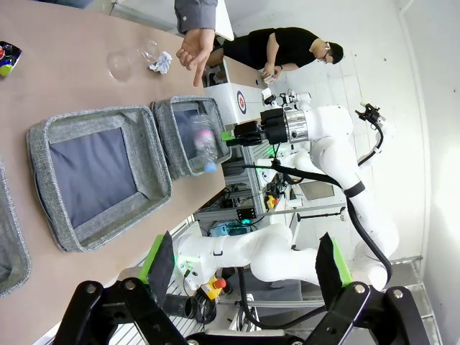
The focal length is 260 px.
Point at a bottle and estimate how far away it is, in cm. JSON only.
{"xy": [205, 141], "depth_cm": 84.6}
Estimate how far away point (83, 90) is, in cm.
46.0
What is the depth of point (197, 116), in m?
0.865
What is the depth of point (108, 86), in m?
0.527
